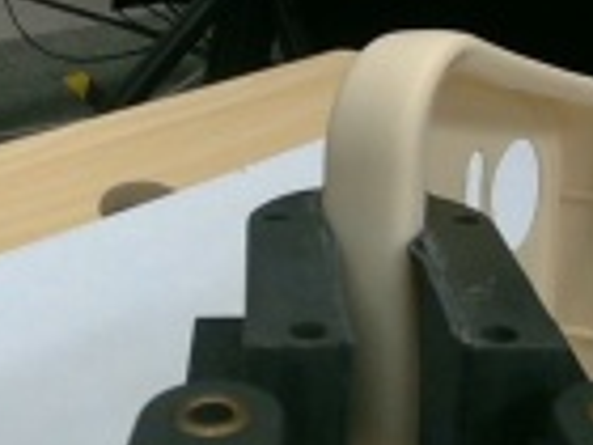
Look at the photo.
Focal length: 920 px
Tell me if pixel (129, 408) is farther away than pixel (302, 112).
no
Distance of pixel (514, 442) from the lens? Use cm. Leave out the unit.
7.7
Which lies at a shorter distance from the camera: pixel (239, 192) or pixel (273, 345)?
pixel (273, 345)
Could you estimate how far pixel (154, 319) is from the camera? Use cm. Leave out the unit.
40.2
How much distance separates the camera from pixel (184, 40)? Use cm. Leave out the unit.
151.6
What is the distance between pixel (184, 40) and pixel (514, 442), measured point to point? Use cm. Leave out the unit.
148.8
